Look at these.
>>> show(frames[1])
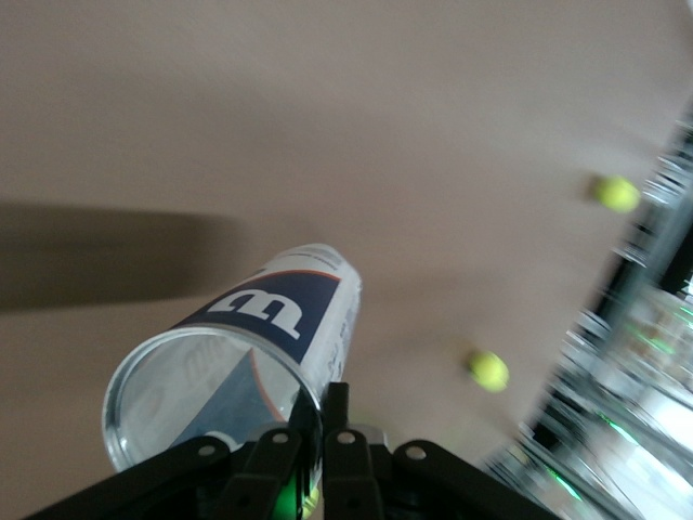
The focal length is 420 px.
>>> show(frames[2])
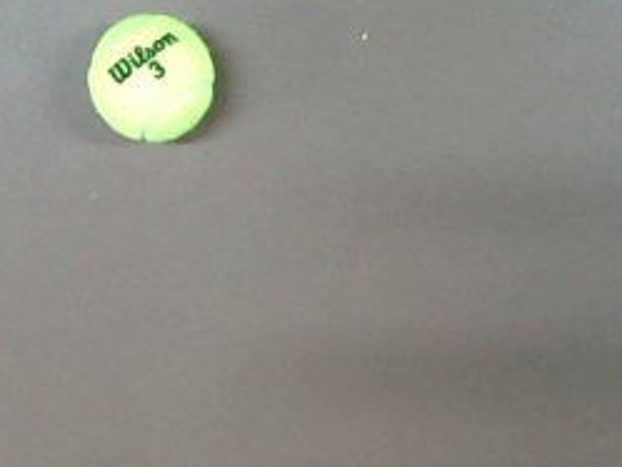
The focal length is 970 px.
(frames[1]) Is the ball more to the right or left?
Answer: Right.
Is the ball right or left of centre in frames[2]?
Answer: Left.
